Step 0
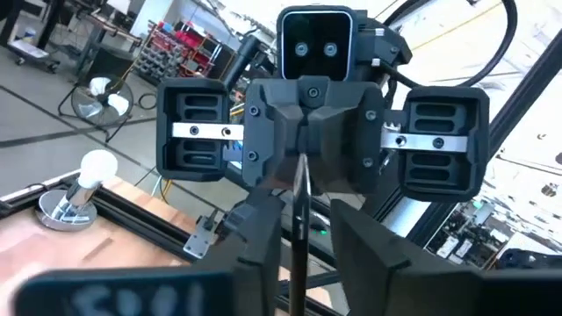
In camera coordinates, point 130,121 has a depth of 367.0 cm.
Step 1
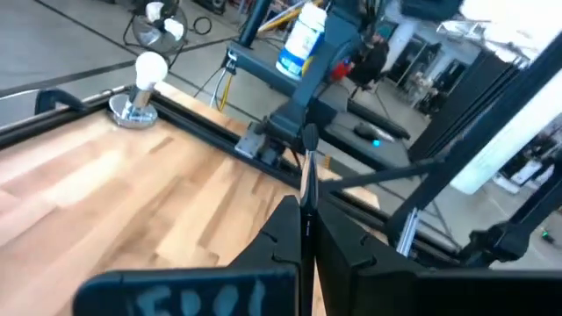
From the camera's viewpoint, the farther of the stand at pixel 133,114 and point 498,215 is point 498,215.
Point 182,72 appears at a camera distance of 301.7 cm.
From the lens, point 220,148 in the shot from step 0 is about 17.8 cm away.
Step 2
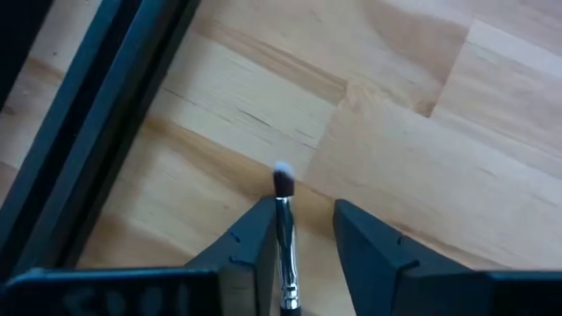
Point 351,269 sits 8.8 cm from the camera.
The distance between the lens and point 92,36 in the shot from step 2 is 9.4 cm.
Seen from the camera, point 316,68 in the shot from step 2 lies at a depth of 10.6 cm.
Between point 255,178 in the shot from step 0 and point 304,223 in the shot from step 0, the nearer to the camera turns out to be point 304,223 in the shot from step 0.
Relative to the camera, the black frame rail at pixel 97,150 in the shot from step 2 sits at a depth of 9.7 cm.
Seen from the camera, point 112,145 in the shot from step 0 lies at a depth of 286.8 cm.
